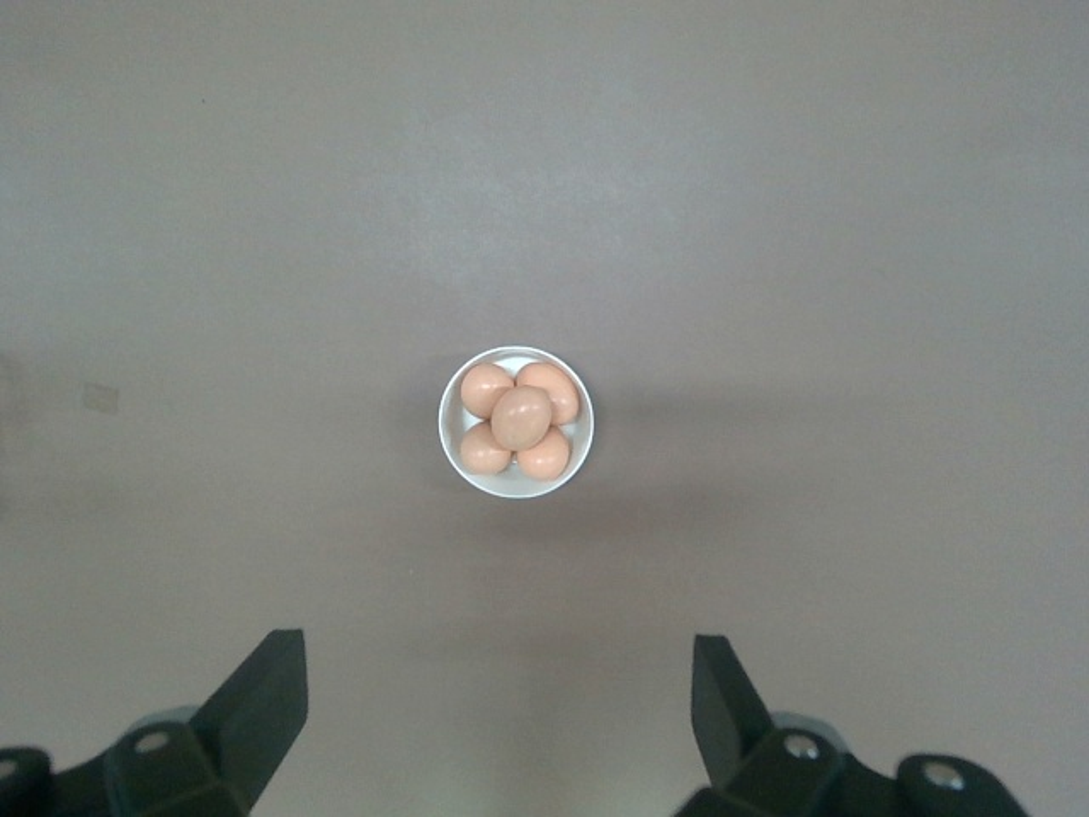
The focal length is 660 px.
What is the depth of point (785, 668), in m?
0.594
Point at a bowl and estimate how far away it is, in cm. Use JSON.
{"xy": [513, 484], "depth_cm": 52.9}
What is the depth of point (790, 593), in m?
0.581
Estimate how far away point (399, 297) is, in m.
0.540
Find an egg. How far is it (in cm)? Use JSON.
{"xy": [519, 417], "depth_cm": 50.9}
